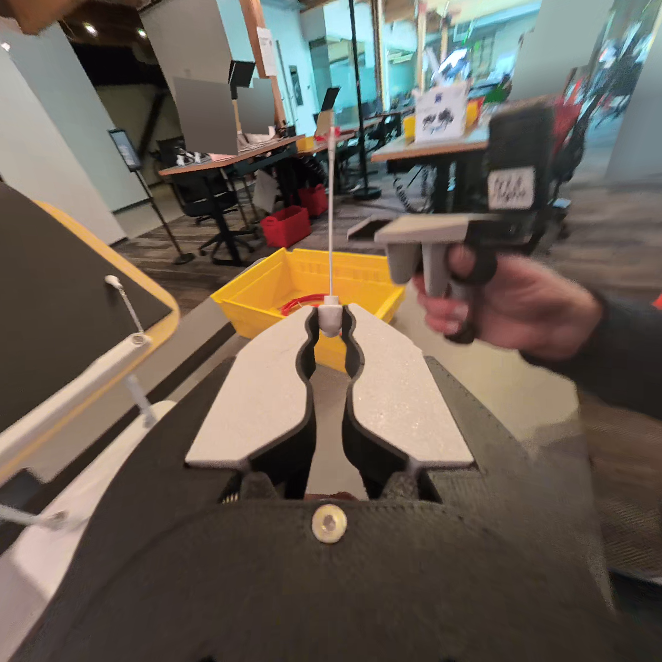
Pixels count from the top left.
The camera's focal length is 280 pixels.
depth at pixel (100, 217) (feet) = 13
pixel (217, 180) depth value (feet) = 9
measured distance pixel (55, 545) to pixel (154, 252) (feet) = 13
depth at pixel (255, 159) (feet) = 8
distance camera to pixel (55, 545) (feet) = 1
farther item, pixel (647, 399) vs pixel (386, 443) = pixel (647, 399)
pixel (154, 252) z distance from camera (feet) = 12
